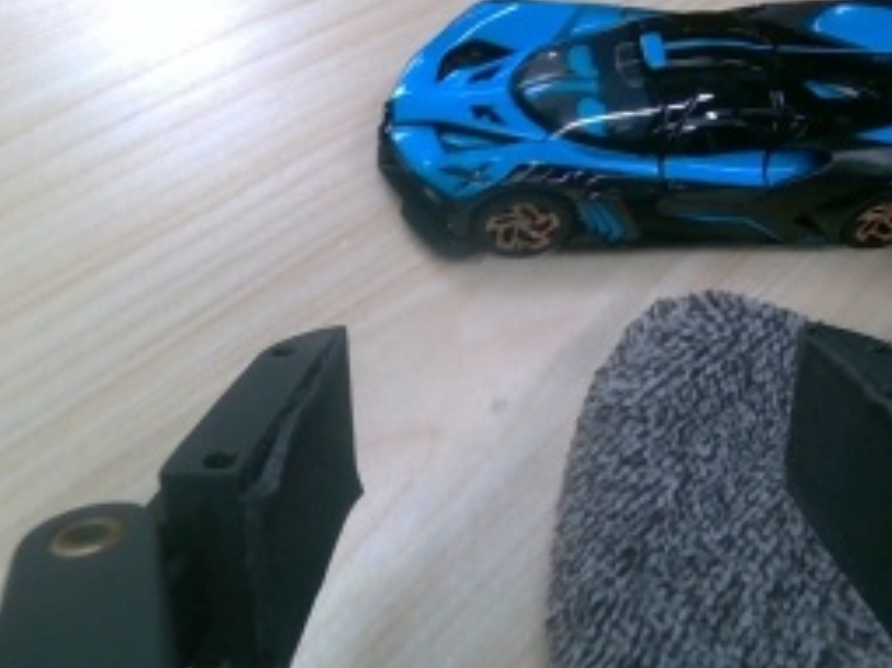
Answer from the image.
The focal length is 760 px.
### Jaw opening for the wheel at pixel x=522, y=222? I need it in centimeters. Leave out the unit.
2.2

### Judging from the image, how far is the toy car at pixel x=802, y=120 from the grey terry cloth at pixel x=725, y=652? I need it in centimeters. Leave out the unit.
12.2

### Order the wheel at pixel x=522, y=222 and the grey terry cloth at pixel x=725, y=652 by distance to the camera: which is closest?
grey terry cloth

